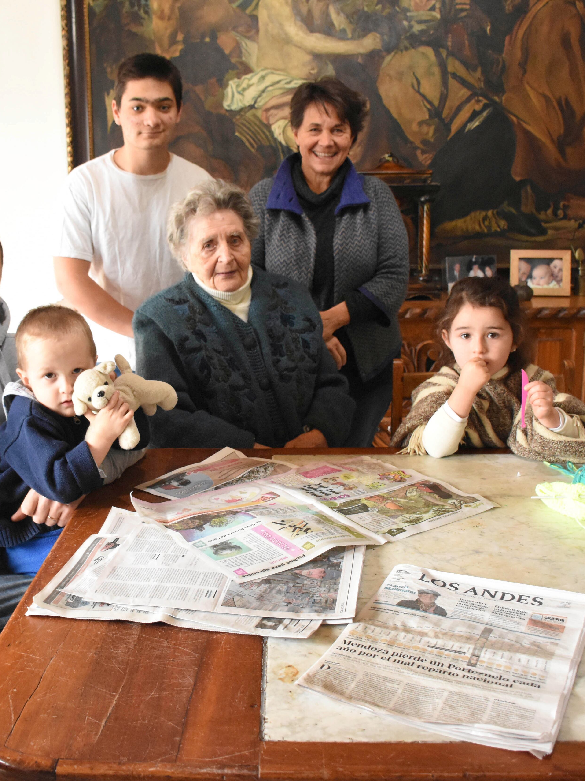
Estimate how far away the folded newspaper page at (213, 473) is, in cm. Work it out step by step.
Edge pixels: (142, 490), (269, 459)
Real size ≈ 28.1 cm
Size in pixels = √((269 − 142)² + (490 − 459)²) = 131 px
Focal length ≈ 770 px
Distance from the camera = focal length × real size ÷ size in pixels = 770 × 28.1 ÷ 131 = 165.2 cm
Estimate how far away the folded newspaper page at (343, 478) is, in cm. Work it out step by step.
Edge pixels: (276, 485), (413, 470)
Real size ≈ 28.5 cm
Size in pixels = √((413 − 276)² + (485 − 470)²) = 138 px
Distance from the camera = focal length × real size ÷ size in pixels = 770 × 28.5 ÷ 138 = 159.0 cm
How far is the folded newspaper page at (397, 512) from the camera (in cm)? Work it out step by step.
Edge pixels: (323, 502), (491, 506)
Real size ≈ 31.4 cm
Size in pixels = √((491 − 323)² + (506 − 502)²) = 168 px
Distance from the camera = focal length × real size ÷ size in pixels = 770 × 31.4 ÷ 168 = 143.9 cm
